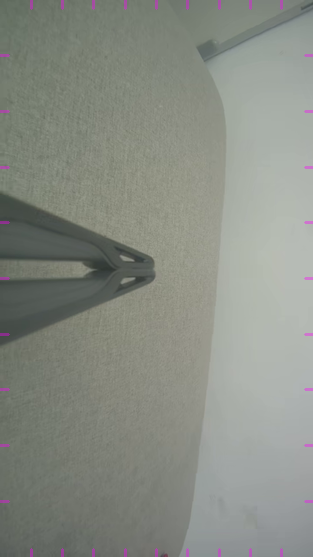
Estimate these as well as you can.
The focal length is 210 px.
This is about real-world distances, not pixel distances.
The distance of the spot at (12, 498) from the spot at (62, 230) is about 24.6 centimetres.
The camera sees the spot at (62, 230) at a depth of 6.1 centimetres.
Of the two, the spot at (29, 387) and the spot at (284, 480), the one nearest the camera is the spot at (29, 387).
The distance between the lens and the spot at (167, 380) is 31.3 centimetres.
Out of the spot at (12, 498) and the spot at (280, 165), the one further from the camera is the spot at (280, 165).
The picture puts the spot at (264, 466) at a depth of 57.0 centimetres.
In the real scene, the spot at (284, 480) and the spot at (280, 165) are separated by 85.8 centimetres, point to point.
